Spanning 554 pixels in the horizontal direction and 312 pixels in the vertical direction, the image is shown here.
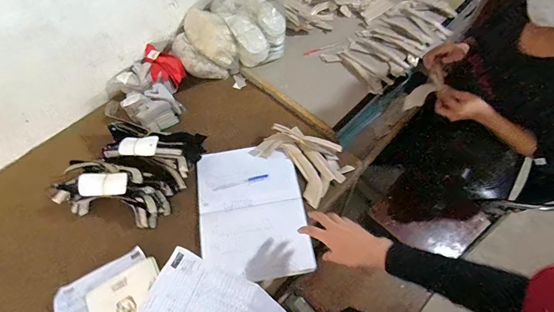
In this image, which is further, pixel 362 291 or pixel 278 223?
pixel 362 291

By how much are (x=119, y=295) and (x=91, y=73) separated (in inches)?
22.70

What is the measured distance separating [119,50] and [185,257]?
66.9 centimetres

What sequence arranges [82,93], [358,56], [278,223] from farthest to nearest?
[358,56] → [82,93] → [278,223]

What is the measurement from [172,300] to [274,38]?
752mm

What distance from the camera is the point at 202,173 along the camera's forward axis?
82.4 centimetres

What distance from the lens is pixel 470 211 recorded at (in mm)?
1036

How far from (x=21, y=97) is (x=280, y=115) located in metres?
0.654

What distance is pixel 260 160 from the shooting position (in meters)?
0.840

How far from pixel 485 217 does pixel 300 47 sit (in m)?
0.819

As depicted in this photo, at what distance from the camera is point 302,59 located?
1.016 metres

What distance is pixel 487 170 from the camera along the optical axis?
1.000m

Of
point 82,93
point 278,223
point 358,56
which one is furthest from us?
point 358,56

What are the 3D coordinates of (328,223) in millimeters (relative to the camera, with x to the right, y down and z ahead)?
(100, 131, 623)

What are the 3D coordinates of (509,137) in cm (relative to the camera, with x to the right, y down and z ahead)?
(67.3, -5.5, 92.9)

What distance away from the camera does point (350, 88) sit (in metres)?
0.974

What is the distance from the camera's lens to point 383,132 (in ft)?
3.305

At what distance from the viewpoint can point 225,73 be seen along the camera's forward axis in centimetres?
97.8

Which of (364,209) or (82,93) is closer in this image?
(82,93)

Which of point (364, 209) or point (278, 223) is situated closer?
point (278, 223)

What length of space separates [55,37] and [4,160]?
35.7cm

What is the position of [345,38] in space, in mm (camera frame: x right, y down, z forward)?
(225, -387, 1060)

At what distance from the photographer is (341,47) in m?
1.032
